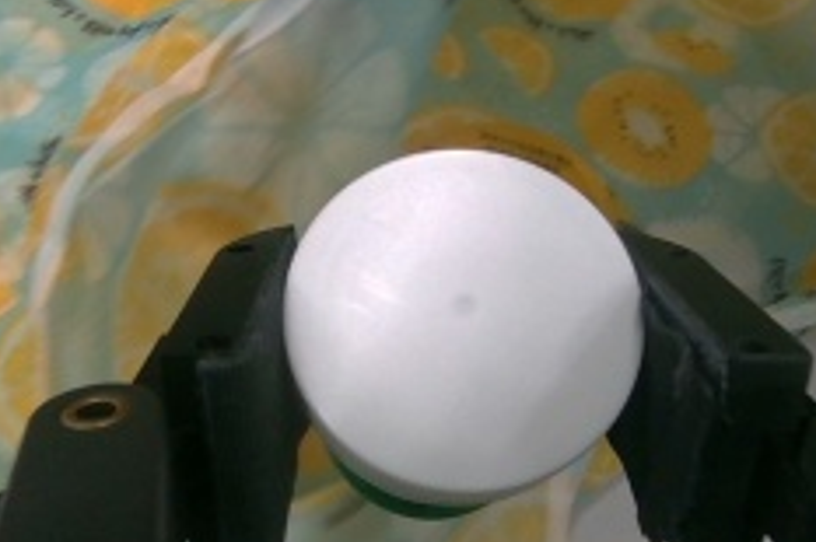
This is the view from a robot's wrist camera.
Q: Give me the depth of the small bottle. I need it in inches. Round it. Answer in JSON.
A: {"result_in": 3}
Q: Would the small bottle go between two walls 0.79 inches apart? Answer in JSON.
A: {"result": false}
